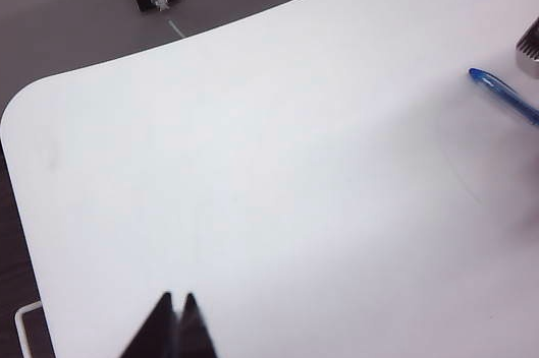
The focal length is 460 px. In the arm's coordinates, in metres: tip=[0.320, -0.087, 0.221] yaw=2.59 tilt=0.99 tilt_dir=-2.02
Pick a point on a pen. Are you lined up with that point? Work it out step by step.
Pen: pixel (481, 76)
Where the gripper would land if lowered straight down: (260, 352)
Gap right in the picture ~ 0.192 m
Gap up in the picture ~ 0.216 m
Picture right, in the arm's axes = (cos(yaw), sin(yaw)) = (cos(2.59), sin(2.59)) = (-0.852, 0.524)
Picture up, in the arm's axes = (-sin(yaw), cos(yaw)) = (-0.524, -0.852)
Move = gap right * picture right + gap up * picture up = 0.192 * (-0.852, 0.524) + 0.216 * (-0.524, -0.852) = (-0.277, -0.083) m
New position = tip + move = (0.320, -0.087) + (-0.277, -0.083) = (0.043, -0.170) m
Distance to move = sqrt((-0.277)**2 + (-0.083)**2) = 0.289 m
Lined up (within 0.02 m)? 0.289 >= 0.02, so no
